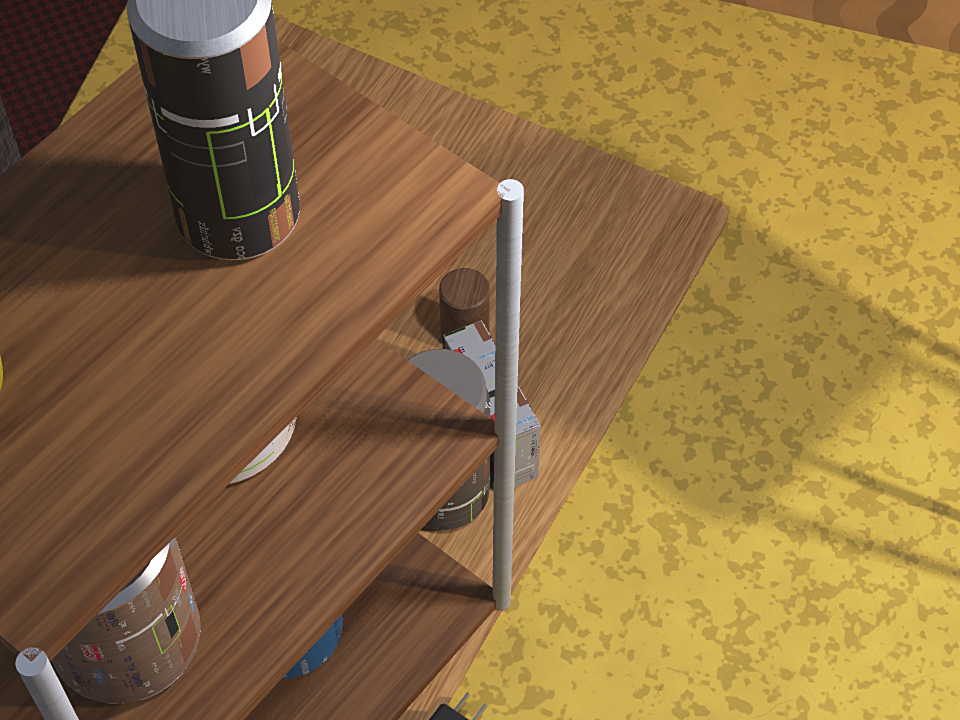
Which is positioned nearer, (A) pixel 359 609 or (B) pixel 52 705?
(B) pixel 52 705

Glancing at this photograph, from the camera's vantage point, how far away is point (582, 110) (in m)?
1.363

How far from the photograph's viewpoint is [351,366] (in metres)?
0.984

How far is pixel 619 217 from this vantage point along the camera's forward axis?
1.307 metres

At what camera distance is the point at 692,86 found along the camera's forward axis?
1.375 metres

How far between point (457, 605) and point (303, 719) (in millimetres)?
118

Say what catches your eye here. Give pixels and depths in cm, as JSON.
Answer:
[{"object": "cylinder", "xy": [463, 299], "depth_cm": 119.9}]

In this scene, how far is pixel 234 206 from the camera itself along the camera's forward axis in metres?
0.734

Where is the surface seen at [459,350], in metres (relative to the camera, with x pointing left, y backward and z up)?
(0.013, -1.165, 0.006)

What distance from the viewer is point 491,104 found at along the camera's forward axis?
136.6 cm

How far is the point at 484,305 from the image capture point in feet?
3.951

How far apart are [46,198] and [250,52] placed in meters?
0.163

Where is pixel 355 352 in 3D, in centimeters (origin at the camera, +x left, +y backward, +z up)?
(5.1, -75.3, 0.3)

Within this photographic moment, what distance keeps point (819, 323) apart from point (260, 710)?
466mm

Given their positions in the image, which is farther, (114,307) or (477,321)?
(477,321)

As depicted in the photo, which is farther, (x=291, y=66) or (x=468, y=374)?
(x=468, y=374)

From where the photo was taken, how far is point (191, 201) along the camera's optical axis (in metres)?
0.736

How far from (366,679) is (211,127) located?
503mm
